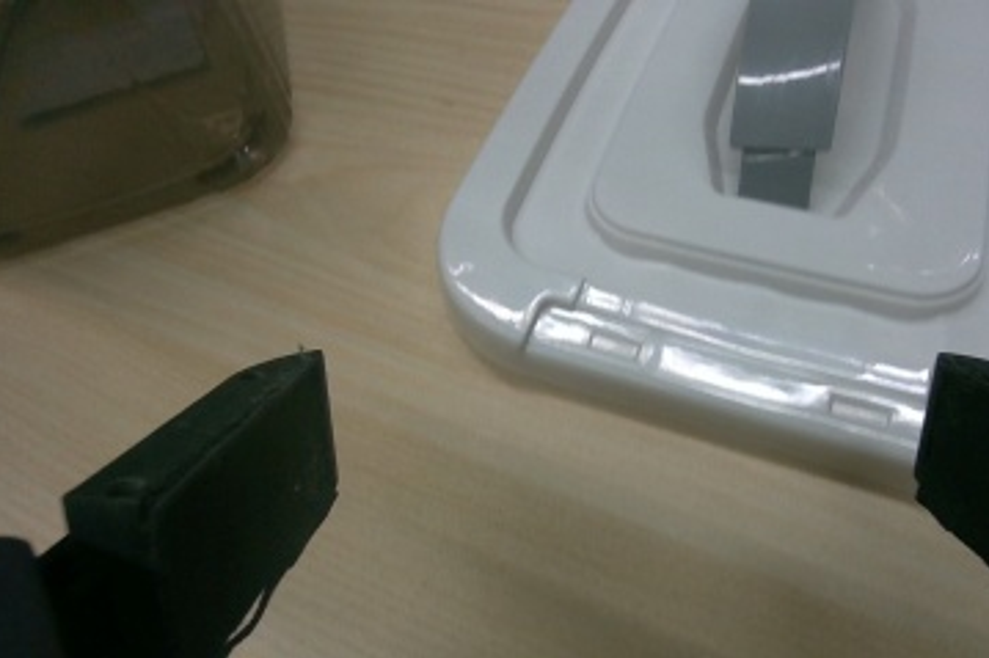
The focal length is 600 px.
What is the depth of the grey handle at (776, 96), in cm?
13.8
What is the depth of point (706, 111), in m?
0.18
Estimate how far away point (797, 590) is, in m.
0.12
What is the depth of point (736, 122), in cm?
14.8
